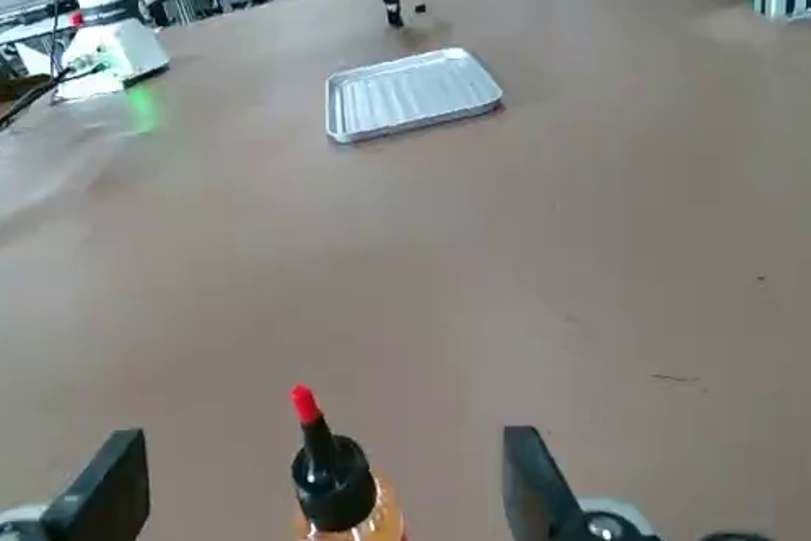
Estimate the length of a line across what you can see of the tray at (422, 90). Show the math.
True size ≈ 20.0 cm
Opposite edges: (326, 111), (488, 76)
Apparent size = sqrt((488 - 326)^2 + (111 - 76)^2) = 166 px
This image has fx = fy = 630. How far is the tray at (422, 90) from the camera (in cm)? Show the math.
Depth = focal length * true size / apparent size = 630 * 20.0 / 166 = 75.9 cm
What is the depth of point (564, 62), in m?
0.782
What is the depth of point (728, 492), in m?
0.253
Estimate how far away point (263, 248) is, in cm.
52.1
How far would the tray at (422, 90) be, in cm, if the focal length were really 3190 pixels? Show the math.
Depth = focal length * true size / apparent size = 3190 * 20.0 / 166 = 384.3 cm
